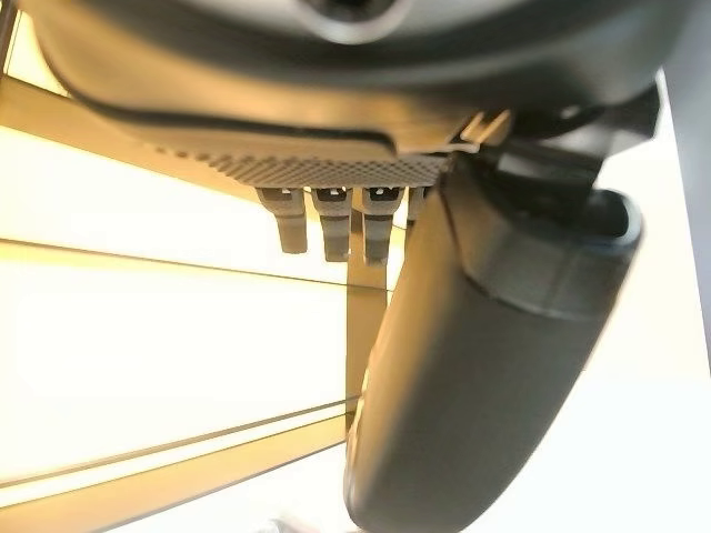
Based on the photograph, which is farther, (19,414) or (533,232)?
(19,414)

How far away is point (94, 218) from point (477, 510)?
0.282 meters

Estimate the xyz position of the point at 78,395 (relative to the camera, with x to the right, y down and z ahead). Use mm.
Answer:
(-177, 70, 207)

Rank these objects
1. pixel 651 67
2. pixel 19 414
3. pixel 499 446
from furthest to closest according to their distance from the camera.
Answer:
pixel 19 414 > pixel 499 446 > pixel 651 67

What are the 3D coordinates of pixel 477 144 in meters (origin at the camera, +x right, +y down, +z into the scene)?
(0.018, -0.023, 0.057)

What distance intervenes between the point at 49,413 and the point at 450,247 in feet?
0.819

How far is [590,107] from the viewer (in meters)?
0.051

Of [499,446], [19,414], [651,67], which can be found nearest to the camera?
[651,67]

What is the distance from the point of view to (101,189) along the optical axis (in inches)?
9.20

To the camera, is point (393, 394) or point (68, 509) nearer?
point (393, 394)

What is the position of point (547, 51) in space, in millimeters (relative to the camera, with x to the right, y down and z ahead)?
(23, -29, 43)

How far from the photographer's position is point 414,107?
0.170 ft

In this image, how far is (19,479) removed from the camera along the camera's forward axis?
18.0 cm

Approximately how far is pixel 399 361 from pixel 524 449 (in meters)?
0.030

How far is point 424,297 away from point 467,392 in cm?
1.9

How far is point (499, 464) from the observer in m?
0.068

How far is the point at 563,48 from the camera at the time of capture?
4.3 centimetres

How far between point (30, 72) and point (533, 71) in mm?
269

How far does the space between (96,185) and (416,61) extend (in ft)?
0.889

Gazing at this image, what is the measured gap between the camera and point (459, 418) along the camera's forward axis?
64mm

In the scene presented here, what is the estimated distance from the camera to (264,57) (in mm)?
44

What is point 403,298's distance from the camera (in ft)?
0.215
